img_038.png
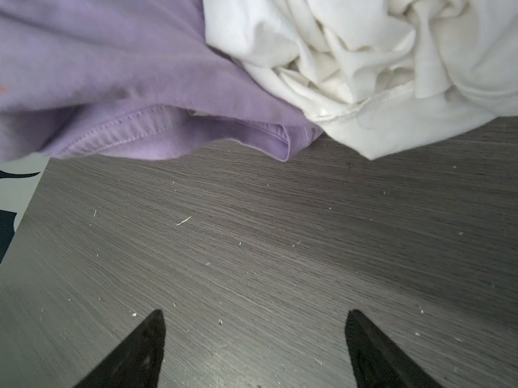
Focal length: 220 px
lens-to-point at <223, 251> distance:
0.228 m
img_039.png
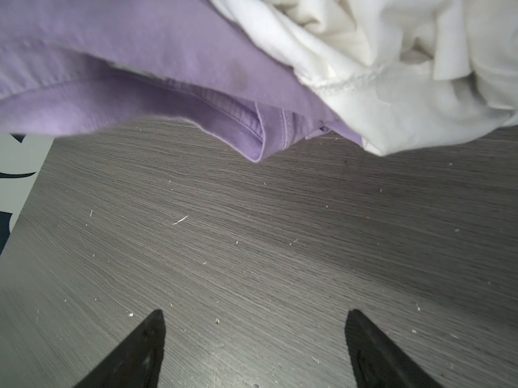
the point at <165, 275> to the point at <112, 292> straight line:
0.091 m
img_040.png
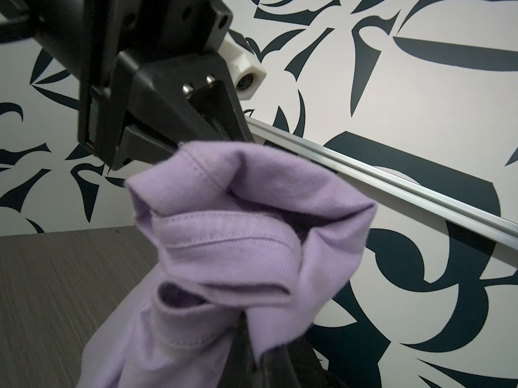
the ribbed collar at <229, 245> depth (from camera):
0.071 m
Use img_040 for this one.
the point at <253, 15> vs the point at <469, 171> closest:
the point at <469, 171>
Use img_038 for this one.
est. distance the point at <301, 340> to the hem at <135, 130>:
0.182 m
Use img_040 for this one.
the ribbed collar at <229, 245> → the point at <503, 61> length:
0.461 m
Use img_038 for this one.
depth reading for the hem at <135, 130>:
0.101 m
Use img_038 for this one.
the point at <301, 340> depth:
0.175 m
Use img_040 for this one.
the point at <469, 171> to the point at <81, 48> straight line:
0.448 m
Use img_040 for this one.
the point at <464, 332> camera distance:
0.323 m
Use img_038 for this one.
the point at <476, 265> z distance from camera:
0.142 m
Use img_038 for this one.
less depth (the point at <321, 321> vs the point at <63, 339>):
the point at <321, 321>
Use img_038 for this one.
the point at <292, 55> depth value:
0.117 m
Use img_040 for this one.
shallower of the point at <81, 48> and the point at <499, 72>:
the point at <81, 48>
